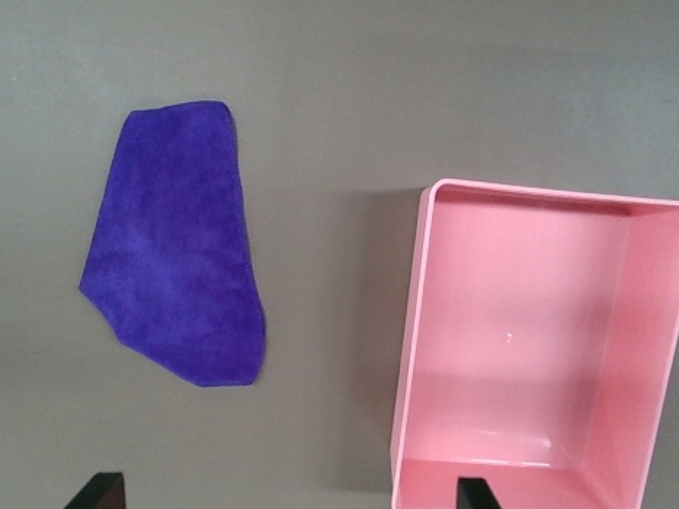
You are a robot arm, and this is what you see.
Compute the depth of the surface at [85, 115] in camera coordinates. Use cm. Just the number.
55.8
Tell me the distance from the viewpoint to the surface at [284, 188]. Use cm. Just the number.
57.4
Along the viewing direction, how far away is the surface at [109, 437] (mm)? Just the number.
609
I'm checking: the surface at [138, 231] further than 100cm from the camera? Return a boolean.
False
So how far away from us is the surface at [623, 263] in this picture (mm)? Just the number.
587
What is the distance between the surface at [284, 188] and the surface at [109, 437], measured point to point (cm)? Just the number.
33.6
